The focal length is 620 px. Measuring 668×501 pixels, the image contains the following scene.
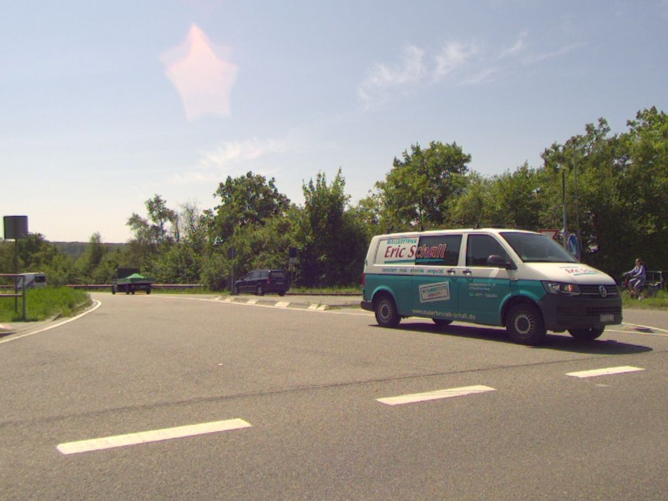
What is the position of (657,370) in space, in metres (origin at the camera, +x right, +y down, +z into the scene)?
(3.98, 1.42, 8.08)

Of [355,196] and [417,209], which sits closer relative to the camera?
[355,196]

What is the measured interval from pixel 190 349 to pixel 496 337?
506 centimetres

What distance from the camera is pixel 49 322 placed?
13.1 meters

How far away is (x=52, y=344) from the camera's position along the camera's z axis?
360 inches

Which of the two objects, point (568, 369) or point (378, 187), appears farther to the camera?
point (378, 187)

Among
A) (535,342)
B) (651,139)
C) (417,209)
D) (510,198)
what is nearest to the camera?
(535,342)

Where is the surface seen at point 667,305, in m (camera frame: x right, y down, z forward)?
(10.15, 1.61, 20.01)

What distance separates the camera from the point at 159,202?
68503 mm

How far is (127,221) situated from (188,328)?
60761 millimetres

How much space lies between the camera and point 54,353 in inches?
330

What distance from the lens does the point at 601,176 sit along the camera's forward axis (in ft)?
118

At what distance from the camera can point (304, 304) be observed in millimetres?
19878

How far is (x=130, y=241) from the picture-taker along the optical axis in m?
67.9

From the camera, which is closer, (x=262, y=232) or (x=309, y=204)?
(x=309, y=204)

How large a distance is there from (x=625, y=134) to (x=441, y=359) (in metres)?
42.4

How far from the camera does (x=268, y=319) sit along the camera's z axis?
13688 mm

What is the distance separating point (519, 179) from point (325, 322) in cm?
2788

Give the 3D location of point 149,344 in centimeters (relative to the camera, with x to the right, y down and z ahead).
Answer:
(-286, 140, 943)

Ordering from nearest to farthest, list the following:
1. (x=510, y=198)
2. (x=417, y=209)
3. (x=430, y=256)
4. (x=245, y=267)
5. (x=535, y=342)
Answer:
(x=535, y=342), (x=430, y=256), (x=510, y=198), (x=245, y=267), (x=417, y=209)

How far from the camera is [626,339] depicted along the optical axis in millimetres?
10837

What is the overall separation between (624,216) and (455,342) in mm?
28664

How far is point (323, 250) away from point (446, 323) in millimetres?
27916
